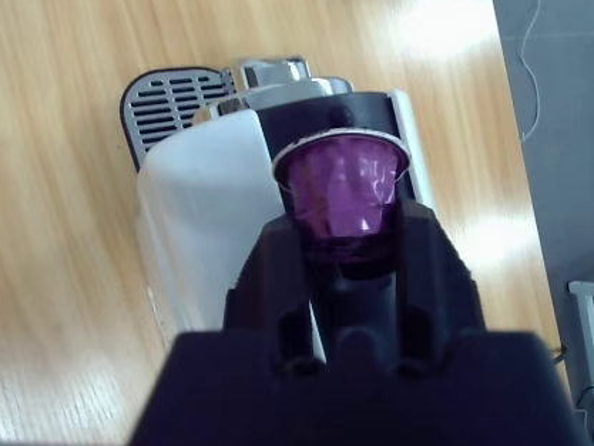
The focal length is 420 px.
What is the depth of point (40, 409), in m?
0.27
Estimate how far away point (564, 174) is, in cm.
165.9
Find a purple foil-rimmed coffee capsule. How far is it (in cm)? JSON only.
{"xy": [338, 173], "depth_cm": 11.4}
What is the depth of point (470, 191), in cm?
46.7
